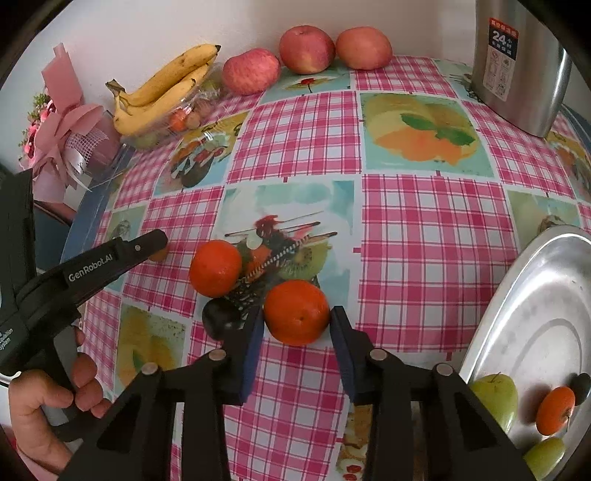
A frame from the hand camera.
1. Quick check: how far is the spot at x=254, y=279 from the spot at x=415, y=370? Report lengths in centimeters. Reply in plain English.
Measured point to point, the spot at x=254, y=279 and the spot at x=415, y=370 are 11.9 centimeters apart.
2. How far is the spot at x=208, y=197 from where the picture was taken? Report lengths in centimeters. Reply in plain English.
In this image, the depth of the spot at x=208, y=197 is roughly 20.1 centimeters.
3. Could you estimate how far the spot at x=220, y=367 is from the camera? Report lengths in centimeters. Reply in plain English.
The spot at x=220, y=367 is at a depth of 7.1 centimeters.
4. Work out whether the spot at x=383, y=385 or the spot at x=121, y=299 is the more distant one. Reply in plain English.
Of the spot at x=383, y=385 and the spot at x=121, y=299, the more distant from the viewpoint is the spot at x=121, y=299.
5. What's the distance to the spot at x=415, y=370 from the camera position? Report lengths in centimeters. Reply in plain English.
The range from the camera to the spot at x=415, y=370 is 6.9 centimeters.
